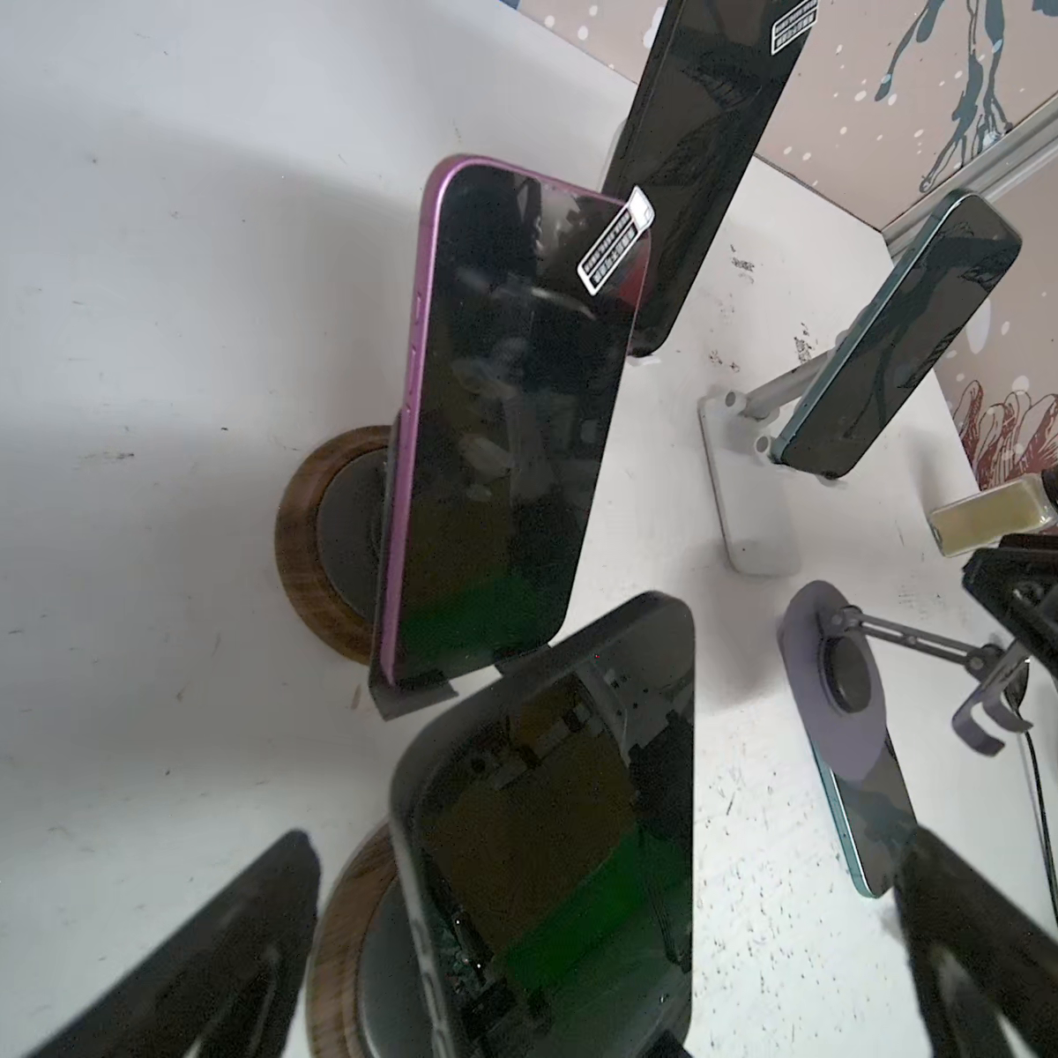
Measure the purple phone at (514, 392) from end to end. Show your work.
Physical span ~ 14.2 cm
Edges: (481, 666), (541, 176)
Apparent span = sqrt((541 - 481)**2 + (666 - 176)**2) = 494 px
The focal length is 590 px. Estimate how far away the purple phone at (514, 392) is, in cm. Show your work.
Depth = focal length * physical span / apparent span = 590 * 14.2 / 494 = 17.0 cm
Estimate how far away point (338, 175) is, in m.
0.280
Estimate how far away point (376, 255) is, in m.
0.277
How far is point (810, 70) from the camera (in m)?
0.565
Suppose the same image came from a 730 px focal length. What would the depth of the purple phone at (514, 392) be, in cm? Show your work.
Depth = focal length * physical span / apparent span = 730 * 14.2 / 494 = 21.0 cm
